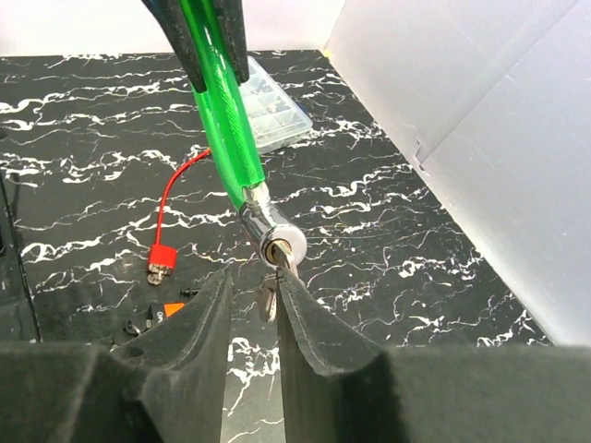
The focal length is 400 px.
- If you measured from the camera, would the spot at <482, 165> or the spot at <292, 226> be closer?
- The spot at <292, 226>
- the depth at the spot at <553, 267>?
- Approximately 27.3 inches
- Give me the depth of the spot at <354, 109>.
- Approximately 34.6 inches
